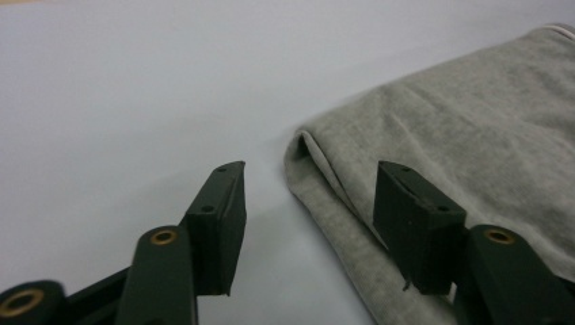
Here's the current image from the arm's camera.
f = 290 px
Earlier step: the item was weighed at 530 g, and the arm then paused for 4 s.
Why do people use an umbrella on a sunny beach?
They use it to make shade and stay out of the sun.
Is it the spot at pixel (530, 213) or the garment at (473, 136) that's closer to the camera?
The spot at pixel (530, 213)
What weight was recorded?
The recorded weight was 530 g.
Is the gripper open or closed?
The gripper is open.
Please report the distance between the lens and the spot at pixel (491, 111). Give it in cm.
19 centimetres
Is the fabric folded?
Yes, it is folded.
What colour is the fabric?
The fabric is grey.
